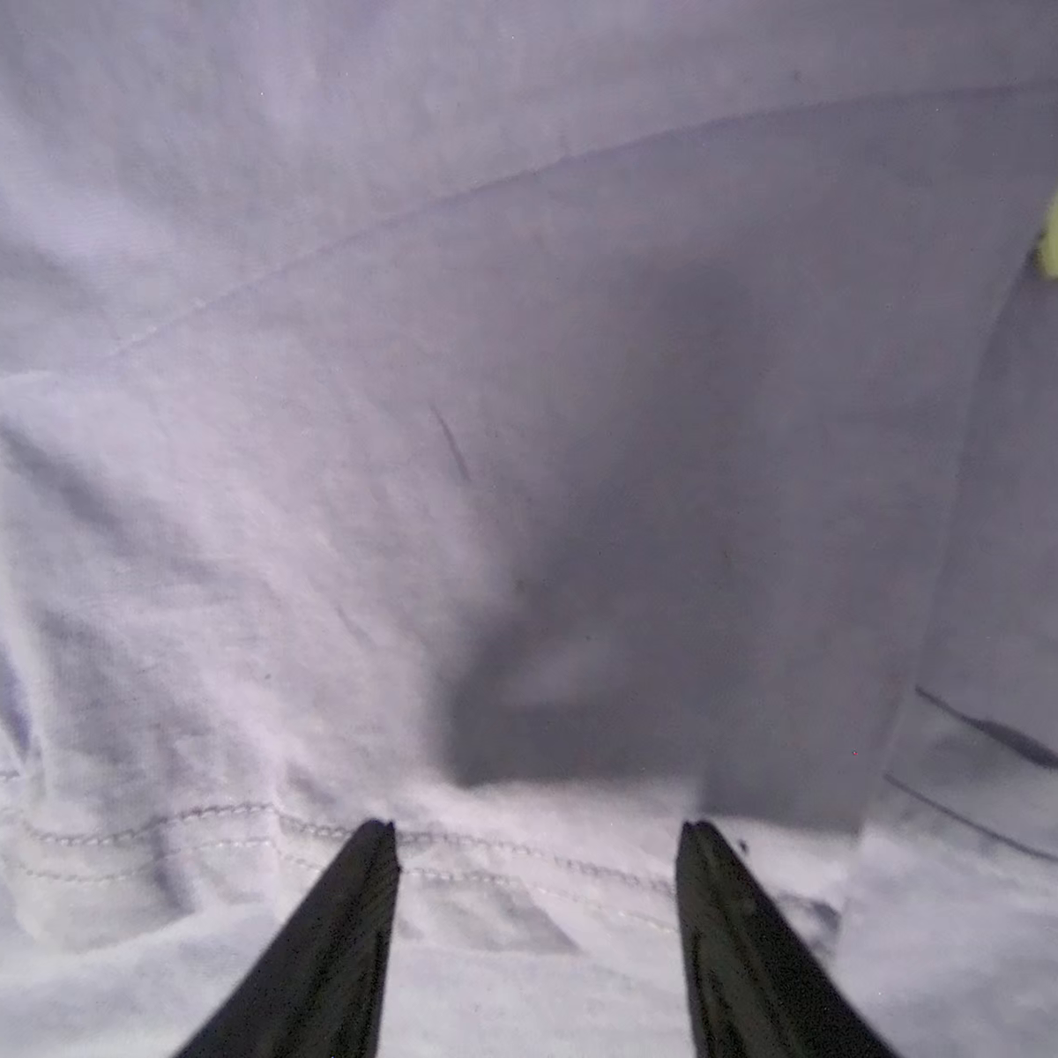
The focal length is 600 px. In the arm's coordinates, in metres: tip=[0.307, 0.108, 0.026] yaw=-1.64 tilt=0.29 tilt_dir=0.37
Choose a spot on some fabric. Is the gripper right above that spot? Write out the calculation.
Fabric: at (413, 391)
Going straight down, the gripper lands at: (545, 785)
Gap right in the picture ≈ -0.021 m
Gap up in the picture ≈ 0.068 m
Picture right, in the arm's axes = (cos(yaw), sin(yaw)) = (cos(-1.64), sin(-1.64)) = (-0.069, -0.998)
Picture up, in the arm's axes = (-sin(yaw), cos(yaw)) = (0.998, -0.069)
Move = gap right × picture right + gap up × picture up = -0.021 × (-0.069, -0.998) + 0.068 × (0.998, -0.069) = (0.069, 0.016) m
New position = tip + move = (0.307, 0.108) + (0.069, 0.016) = (0.376, 0.124) m
Length of the move = √(0.069² + 0.016²) = 0.071 m
Lined up (within 0.02 m)? 0.071 ≥ 0.02, so no
